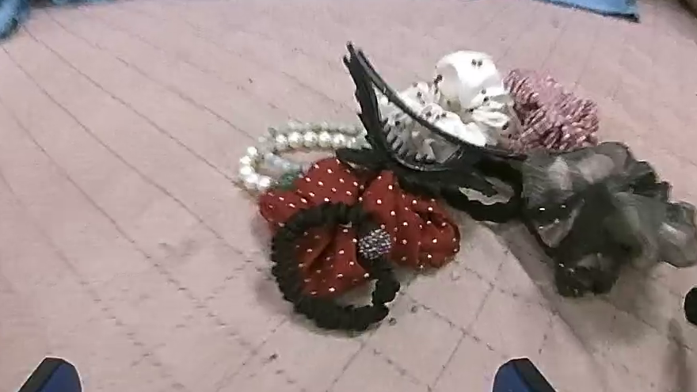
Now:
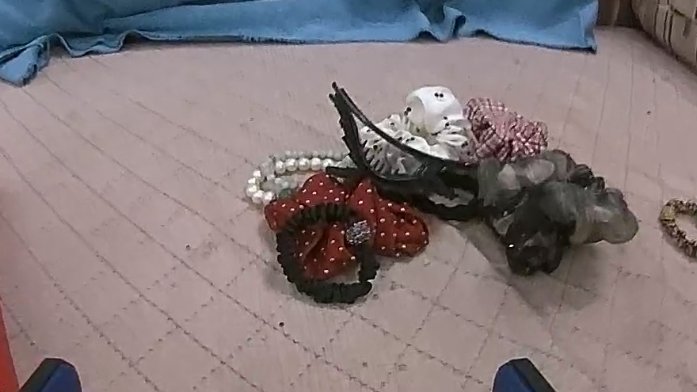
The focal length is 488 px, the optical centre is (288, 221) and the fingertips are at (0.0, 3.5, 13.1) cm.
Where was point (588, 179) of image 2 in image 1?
[653, 184]
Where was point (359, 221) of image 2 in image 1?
[377, 228]
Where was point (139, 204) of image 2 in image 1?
[111, 187]
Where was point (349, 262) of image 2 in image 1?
[362, 279]
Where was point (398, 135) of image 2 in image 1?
[426, 111]
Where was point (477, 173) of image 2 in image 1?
[523, 165]
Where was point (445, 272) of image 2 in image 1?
[478, 289]
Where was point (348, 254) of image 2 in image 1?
[361, 270]
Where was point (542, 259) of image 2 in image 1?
[595, 279]
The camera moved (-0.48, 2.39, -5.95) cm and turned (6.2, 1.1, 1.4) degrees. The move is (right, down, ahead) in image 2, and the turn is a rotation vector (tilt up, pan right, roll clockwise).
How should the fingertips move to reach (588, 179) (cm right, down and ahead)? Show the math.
Same point in image 1: (653, 184)
Lens distortion: too large to triangulate
Depth: about 26.3 cm
Right of the camera: about 18.8 cm
Down from the camera: about -2.6 cm
From the fingertips = (right, down, depth) - fingertips = (18.8, -2.6, 26.3) - (0.0, 3.5, 13.1) = (18.8, -6.1, 13.2) cm
Would the fingertips close on that exact spot? no
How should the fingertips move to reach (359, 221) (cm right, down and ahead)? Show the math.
Same point in image 1: (377, 228)
Lens distortion: small
Corrected for the turn = (377, 228) rotated by (-6.2, -1.1, -1.4) degrees = (369, 279)
Parallax in y = 279 - 221 = 58 px
Pixels from centre = 279 - 221 = 58 px
Depth = (focal length * move down - pixels from centre * move ahead) / parallax = (488 * 2.39 - 58 * (-5.95)) / 58 = (1166.32 - (-345.1)) / 58 = 1511.42 / 58 = 26.1 cm
Right of the camera = (x - centre x) * depth / focal length = (359 - 288) * 26.1 / 488 = 3.8 cm
Down from the camera = (y - centre y) * depth / focal length = (221 - 221) * 26.1 / 488 = 0.0 cm
From the fingertips = (right, down, depth) - fingertips = (3.8, 0.0, 26.1) - (0.0, 3.5, 13.1) = (3.8, -3.5, 13.0) cm
Would the fingertips close on that exact spot? no
